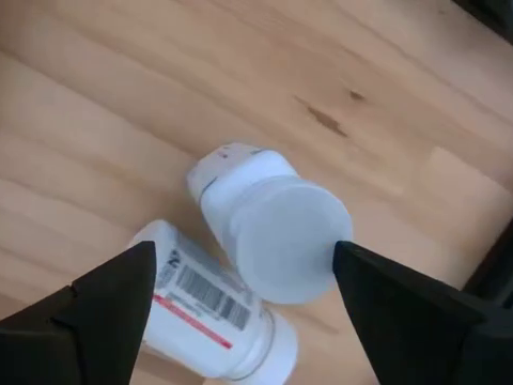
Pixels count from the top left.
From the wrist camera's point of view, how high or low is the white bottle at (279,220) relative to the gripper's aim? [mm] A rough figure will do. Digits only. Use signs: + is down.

-11

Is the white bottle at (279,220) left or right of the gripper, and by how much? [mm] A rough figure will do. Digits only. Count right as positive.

9

